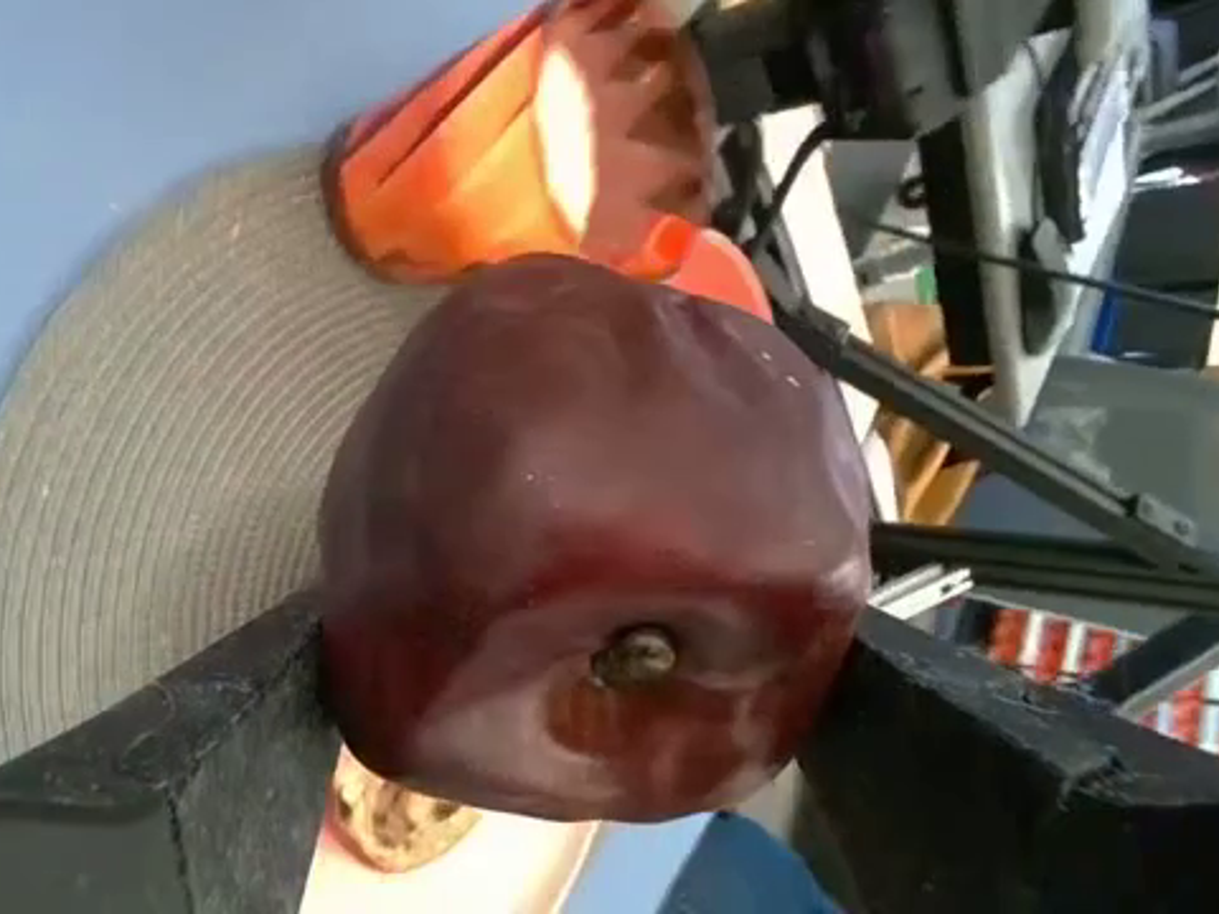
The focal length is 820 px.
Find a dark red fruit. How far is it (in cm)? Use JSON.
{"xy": [598, 503], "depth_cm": 7.2}
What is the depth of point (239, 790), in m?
0.067
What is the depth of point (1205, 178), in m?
2.298
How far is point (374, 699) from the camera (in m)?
0.083
